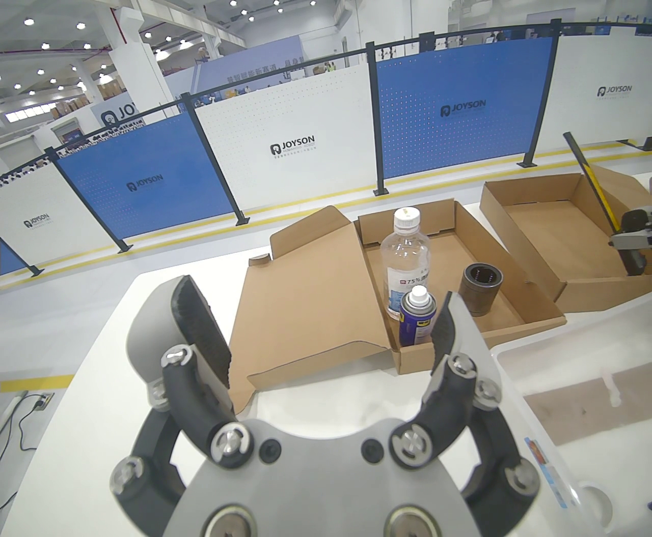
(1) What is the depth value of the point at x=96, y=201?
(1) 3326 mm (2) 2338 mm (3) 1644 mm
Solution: 2
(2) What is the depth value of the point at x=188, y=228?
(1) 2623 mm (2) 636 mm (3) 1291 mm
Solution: 1
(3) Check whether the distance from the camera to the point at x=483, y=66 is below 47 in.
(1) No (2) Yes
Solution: 1
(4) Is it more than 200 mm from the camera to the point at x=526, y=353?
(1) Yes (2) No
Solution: 1
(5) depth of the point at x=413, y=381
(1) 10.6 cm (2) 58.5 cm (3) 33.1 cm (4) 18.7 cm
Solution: 3
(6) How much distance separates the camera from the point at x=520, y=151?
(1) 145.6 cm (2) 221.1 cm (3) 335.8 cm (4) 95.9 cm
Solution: 2
